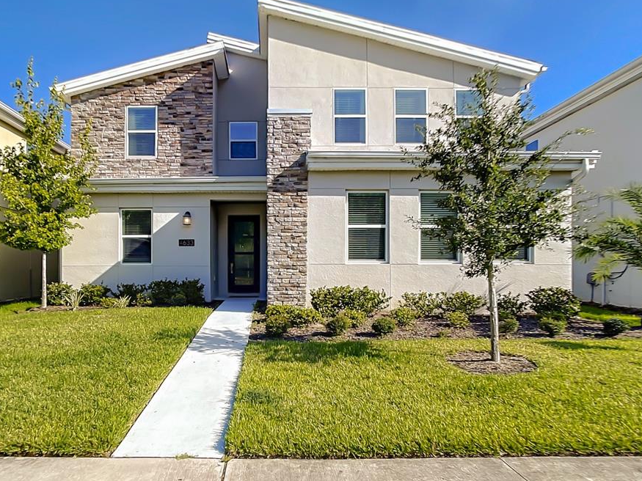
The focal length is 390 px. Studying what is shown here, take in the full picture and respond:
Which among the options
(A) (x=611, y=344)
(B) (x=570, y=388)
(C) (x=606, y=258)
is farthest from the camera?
(C) (x=606, y=258)

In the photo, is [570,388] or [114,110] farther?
[114,110]

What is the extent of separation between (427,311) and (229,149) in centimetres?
807

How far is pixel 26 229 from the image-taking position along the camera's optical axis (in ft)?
30.1

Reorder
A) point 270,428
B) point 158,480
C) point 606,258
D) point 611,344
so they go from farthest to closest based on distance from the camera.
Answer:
point 606,258
point 611,344
point 270,428
point 158,480

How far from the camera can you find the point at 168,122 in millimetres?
11818

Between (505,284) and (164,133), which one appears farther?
(164,133)

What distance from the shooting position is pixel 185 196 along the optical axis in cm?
1112

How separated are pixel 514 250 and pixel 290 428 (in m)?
3.91

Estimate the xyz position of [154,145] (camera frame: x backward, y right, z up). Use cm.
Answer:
(-1176, -513, 293)

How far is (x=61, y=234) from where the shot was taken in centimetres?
961

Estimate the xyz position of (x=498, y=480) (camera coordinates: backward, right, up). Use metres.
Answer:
(-3.13, 1.37, -1.86)

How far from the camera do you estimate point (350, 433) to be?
12.0ft

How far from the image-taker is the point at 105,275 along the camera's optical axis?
35.5 ft

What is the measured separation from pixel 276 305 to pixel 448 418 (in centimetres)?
557

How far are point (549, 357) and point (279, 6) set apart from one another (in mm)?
10045

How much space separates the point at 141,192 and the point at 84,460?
8.82 m

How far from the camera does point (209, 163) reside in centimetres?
1175

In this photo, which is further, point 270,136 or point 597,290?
point 597,290

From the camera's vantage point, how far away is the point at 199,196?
1115 centimetres

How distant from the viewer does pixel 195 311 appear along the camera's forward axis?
9.28 metres

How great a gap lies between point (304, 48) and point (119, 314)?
827 cm

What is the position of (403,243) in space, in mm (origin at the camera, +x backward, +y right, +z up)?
(-9699, 1986, -74)
